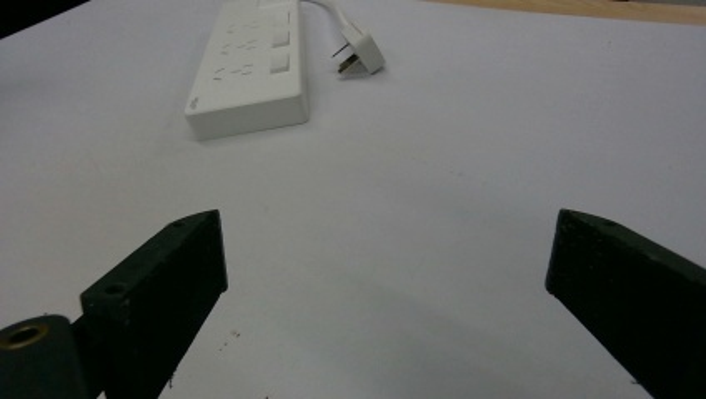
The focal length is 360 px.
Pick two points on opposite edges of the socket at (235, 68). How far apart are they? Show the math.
Actual size ~ 8.6 cm
Endpoints: (198, 72), (301, 63)
Apparent size = sqrt((301 - 198)**2 + (72 - 63)**2) = 103 px
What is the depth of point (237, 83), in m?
0.27
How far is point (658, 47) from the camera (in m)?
0.28
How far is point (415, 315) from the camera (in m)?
0.16
